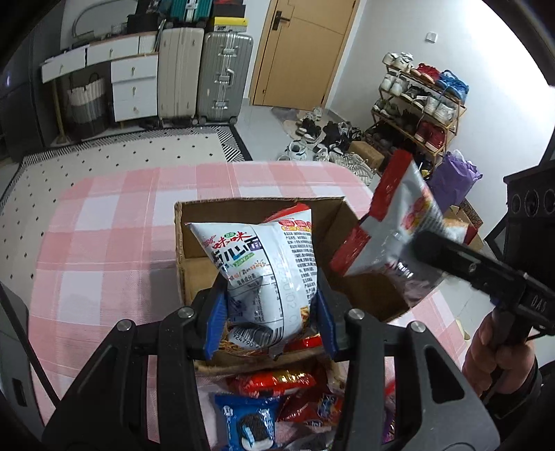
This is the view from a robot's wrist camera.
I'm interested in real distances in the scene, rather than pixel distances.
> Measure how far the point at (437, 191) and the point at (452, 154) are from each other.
Approx. 34.0 cm
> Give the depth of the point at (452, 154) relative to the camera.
Approx. 115.9 cm
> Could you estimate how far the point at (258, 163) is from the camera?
Approx. 49.2 cm
